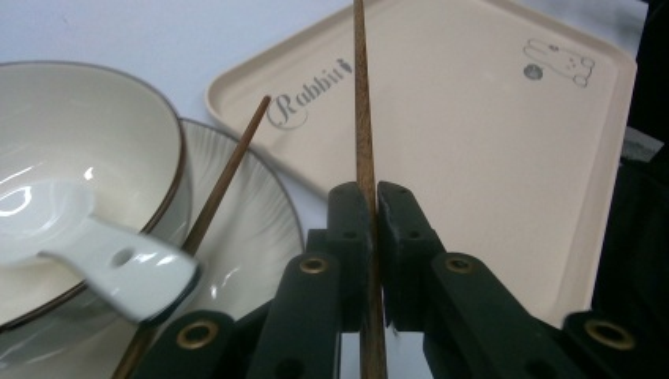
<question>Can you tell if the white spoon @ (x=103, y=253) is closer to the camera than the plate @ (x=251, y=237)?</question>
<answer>Yep.</answer>
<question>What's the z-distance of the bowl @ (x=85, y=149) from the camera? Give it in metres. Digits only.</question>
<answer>0.149</answer>
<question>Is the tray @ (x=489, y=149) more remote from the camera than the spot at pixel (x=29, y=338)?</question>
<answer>Yep.</answer>
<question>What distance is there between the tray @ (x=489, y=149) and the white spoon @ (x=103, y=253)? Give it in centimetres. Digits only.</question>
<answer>24.9</answer>
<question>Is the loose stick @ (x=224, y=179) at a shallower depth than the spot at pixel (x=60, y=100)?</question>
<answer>Nope.</answer>
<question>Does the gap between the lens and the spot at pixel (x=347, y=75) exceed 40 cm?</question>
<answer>Nope.</answer>
